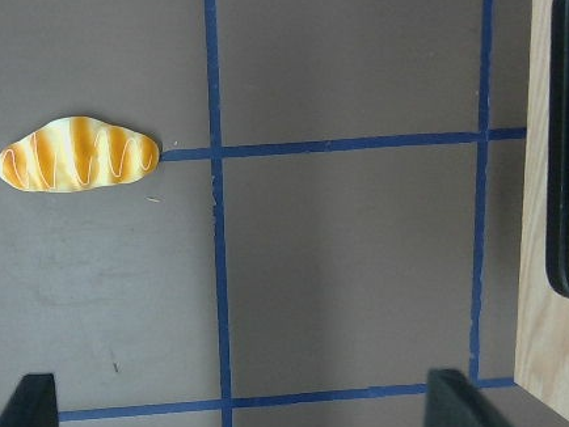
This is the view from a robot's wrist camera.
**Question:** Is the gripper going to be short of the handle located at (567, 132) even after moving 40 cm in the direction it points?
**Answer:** No.

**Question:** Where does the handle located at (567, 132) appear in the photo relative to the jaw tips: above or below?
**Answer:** The handle located at (567, 132) appears above the jaw tips in the photo.

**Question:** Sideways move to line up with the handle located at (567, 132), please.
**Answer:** About 17.7 cm right, I think.

